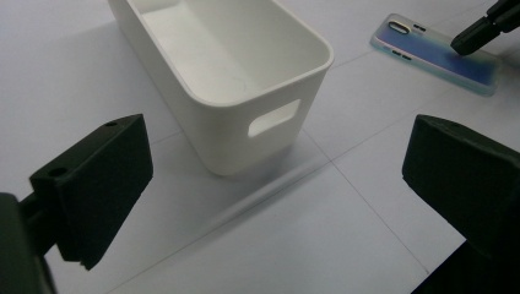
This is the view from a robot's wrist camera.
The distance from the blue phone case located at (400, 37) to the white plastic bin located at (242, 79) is 225 mm.
